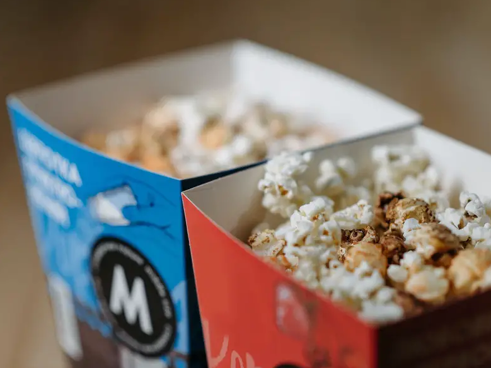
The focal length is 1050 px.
(1) how far is the black circle logo located at (x=133, y=298) from the box opening located at (x=455, y=171) in real life
Solution: Estimated: 12.6 cm.
(2) What does the black circle logo located at (x=133, y=298) measure lengthwise?
Solution: Estimated 4.8 cm.
